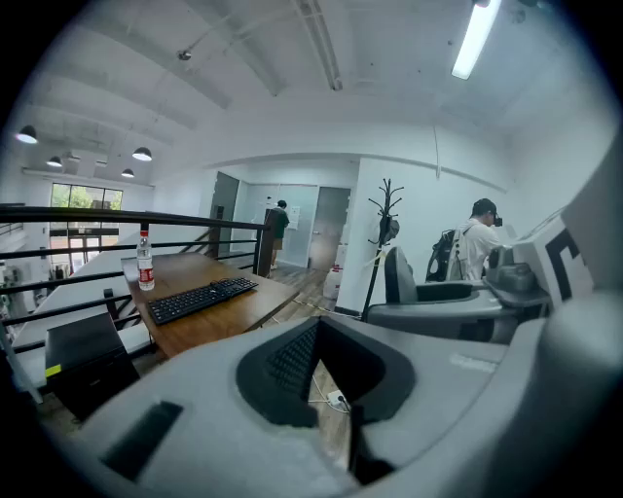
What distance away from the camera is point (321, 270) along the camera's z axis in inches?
161.02

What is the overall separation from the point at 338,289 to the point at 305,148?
7.328 feet

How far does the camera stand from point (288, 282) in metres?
2.815

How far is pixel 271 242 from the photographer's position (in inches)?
92.12

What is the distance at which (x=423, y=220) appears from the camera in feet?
5.083

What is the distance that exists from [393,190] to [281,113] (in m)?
2.275

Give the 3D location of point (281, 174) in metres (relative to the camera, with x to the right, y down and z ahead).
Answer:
(-1.037, -2.205, 4.154)

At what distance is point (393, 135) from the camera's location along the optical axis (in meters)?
1.540

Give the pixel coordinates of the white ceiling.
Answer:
[243, 58]

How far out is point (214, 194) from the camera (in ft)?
11.500

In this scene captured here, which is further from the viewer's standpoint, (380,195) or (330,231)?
(330,231)

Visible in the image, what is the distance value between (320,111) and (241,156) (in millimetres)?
1563

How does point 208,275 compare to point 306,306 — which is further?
point 306,306

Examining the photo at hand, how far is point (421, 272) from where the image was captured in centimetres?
158.4

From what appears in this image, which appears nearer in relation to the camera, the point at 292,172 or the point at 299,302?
the point at 299,302

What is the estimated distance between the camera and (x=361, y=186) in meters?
1.755

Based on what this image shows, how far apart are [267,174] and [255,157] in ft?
7.468

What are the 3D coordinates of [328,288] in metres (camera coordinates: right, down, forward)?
(0.209, 0.690, 2.366)
